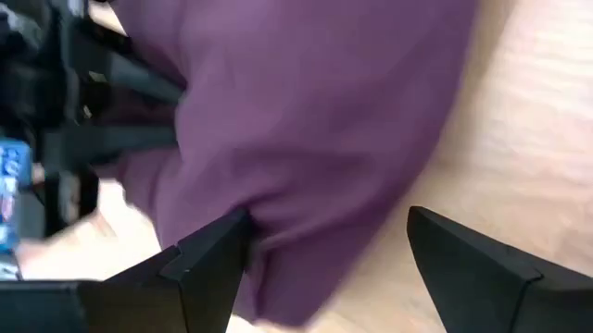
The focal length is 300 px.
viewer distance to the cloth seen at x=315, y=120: 12 centimeters
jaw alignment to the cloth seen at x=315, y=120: left by 0 centimeters; up by 3 centimeters
